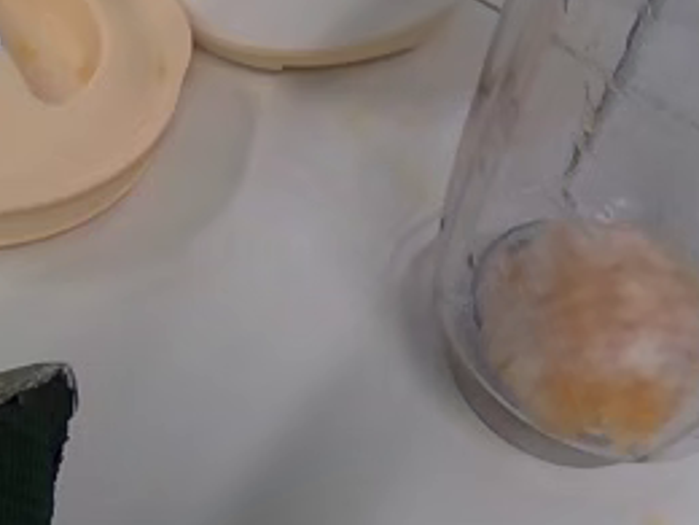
**Question:** please estimate depth for the spot at (678,265)
In millimetres, please.
**Answer:** Somewhere near 226 millimeters.

**Question:** Quick one: depth of the spot at (391,138), in millimetres?
**Answer:** Roughly 370 millimeters from the viewpoint.

**Question:** What is the distance between the camera and the spot at (603,49), in millimetres?
**Answer:** Estimated at 207 millimeters.

